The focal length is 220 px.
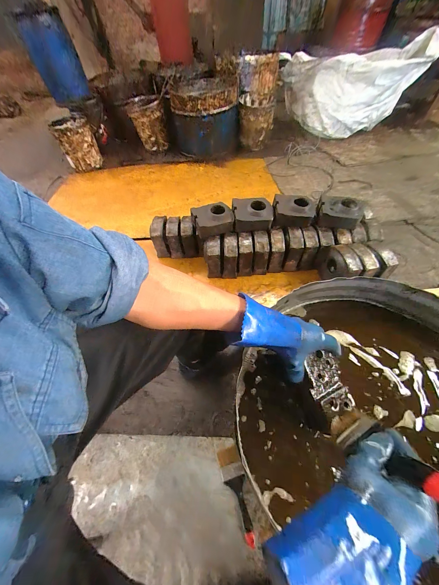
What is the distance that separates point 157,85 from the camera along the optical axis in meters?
2.106

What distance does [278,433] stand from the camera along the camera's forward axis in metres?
0.449

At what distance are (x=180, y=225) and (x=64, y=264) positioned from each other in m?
0.953

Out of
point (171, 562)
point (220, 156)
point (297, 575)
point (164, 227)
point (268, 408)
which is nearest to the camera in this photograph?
point (297, 575)

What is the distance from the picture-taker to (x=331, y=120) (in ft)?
6.097

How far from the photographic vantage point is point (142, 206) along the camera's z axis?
1.618 metres

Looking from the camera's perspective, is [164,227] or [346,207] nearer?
[346,207]

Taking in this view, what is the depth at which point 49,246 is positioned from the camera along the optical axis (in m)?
0.214

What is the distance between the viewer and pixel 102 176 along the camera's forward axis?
197.3 cm

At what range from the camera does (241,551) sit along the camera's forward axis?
543mm

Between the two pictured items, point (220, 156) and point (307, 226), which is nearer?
point (307, 226)

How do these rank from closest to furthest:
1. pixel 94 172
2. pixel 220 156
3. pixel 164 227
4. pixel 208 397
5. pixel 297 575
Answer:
pixel 297 575, pixel 208 397, pixel 164 227, pixel 220 156, pixel 94 172

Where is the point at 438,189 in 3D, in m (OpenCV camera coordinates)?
(1.464, -0.684, 1.459)

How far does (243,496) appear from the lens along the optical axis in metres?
0.593

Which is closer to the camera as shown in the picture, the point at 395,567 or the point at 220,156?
the point at 395,567

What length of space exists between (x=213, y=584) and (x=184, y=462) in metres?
0.243

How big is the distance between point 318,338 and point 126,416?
2.340 ft

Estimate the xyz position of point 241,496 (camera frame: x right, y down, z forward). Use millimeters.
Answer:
(59, 556, 595)

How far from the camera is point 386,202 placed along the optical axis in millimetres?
1435

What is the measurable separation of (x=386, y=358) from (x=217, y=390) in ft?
1.725

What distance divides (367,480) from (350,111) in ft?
7.965

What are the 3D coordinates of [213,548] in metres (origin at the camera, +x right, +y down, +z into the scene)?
(-0.014, 0.643, 0.549)

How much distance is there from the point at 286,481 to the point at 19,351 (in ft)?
1.540
